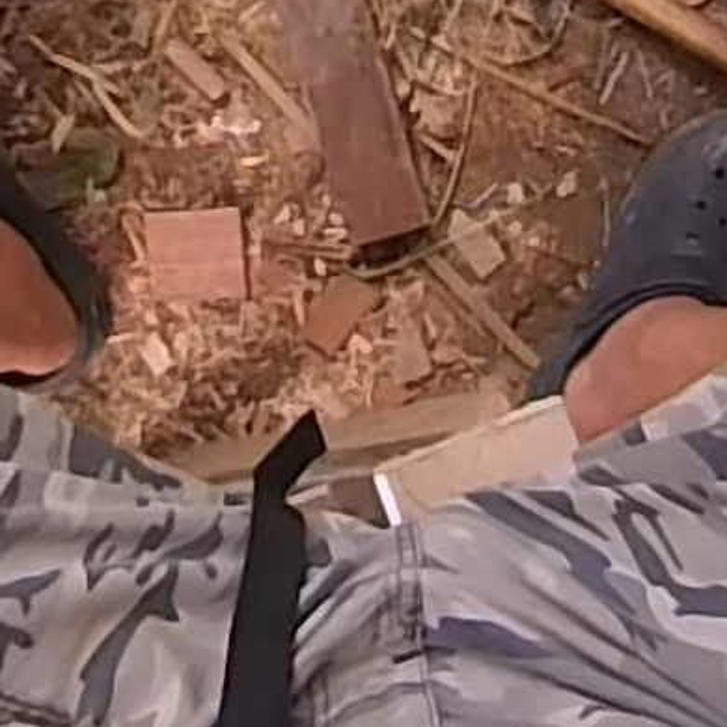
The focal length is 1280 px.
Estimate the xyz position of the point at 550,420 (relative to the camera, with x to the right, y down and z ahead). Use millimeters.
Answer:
(94, 28, 641)

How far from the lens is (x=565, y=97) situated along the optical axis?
33.33 inches

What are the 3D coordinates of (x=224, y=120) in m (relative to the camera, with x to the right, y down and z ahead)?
(-0.093, -0.164, 0.859)

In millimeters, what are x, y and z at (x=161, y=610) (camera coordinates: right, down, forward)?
(-77, 94, 513)

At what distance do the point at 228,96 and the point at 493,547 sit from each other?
0.434 meters

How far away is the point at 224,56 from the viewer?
85.2cm

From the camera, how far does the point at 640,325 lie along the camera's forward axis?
0.734 m

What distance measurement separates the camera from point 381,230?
32.51 inches

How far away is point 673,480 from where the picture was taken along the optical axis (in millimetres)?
528

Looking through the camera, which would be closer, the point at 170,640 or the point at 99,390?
the point at 170,640

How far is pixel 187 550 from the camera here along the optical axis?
533mm

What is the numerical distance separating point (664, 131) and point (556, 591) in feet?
1.429

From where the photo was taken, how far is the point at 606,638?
1.651 feet

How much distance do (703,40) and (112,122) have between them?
39.5 centimetres

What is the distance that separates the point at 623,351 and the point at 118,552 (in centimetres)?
34.7

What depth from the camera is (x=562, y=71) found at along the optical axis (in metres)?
0.842

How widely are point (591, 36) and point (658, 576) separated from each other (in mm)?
439

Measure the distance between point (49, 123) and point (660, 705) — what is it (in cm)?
56.1

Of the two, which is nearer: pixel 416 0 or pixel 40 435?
pixel 40 435

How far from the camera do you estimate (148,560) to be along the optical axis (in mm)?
521

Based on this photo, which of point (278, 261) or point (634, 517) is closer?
point (634, 517)
